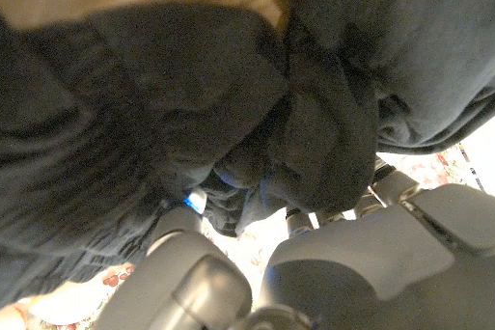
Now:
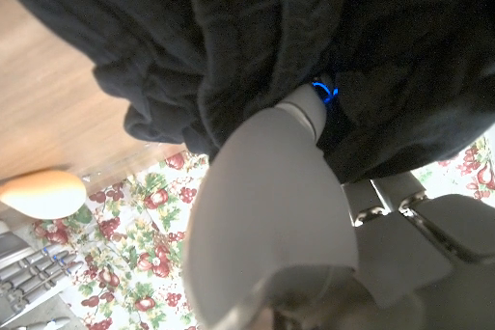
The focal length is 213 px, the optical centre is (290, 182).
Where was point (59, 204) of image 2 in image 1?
[80, 307]
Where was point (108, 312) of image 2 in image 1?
out of view
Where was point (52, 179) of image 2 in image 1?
[78, 284]
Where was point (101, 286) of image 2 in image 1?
out of view
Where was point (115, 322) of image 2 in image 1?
out of view
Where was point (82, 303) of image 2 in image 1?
out of view
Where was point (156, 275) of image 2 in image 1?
out of view
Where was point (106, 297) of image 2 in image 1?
out of view
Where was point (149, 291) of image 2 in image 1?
out of view
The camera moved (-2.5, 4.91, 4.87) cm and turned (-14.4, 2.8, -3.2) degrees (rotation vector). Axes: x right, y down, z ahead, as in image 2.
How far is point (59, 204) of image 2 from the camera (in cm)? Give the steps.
In image 1: (80, 307)
Lens distortion: small, but non-square pixels can throw off triangulation
Depth ≈ 32.3 cm
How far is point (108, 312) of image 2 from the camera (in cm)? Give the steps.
In image 1: out of view, so can't triangulate
Depth ≈ 86.6 cm
